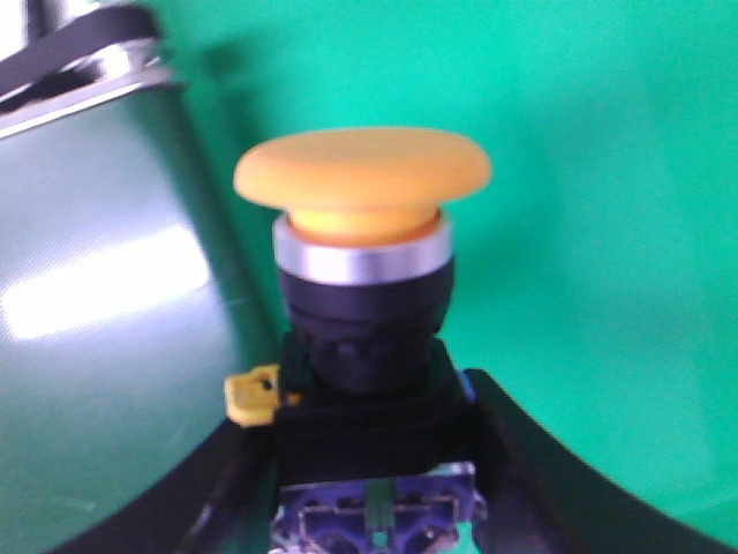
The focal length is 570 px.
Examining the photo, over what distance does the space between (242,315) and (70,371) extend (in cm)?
5.5

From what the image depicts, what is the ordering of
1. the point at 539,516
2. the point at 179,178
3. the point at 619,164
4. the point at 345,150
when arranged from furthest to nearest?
the point at 619,164, the point at 179,178, the point at 345,150, the point at 539,516

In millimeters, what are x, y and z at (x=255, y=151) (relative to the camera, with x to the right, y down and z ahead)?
(-18, -18, 92)

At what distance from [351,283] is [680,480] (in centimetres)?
23.6

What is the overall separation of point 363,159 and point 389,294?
0.068 ft

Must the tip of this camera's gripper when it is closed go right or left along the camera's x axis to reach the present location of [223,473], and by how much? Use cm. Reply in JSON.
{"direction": "left", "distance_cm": 2.3}

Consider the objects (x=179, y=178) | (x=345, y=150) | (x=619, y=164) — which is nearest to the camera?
(x=345, y=150)

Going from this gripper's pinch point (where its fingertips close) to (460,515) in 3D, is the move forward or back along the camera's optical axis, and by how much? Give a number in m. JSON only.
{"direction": "back", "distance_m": 0.017}

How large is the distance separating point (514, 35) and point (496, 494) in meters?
0.196

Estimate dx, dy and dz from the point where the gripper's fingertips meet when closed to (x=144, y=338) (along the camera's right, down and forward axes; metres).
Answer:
(-0.070, -0.009, 0.058)

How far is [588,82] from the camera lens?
233 millimetres

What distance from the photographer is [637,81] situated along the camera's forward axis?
0.766ft

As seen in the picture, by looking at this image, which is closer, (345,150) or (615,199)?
(345,150)

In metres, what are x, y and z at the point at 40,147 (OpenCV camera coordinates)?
(-0.095, -0.034, 0.168)

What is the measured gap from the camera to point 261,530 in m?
0.089

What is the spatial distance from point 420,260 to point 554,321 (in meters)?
0.175

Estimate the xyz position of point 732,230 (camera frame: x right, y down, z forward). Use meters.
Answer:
(0.154, -0.014, 0.240)

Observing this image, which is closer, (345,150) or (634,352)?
(345,150)

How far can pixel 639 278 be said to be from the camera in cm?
24.2

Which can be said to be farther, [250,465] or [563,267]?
[563,267]

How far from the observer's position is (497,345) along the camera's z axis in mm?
246

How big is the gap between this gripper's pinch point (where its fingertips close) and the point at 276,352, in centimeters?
7.1

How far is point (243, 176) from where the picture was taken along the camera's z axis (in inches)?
3.50

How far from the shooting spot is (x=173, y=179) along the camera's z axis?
17.0 centimetres

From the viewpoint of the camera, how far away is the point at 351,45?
23.3 cm

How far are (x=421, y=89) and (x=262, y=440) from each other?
0.590 ft

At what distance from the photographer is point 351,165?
0.084 m
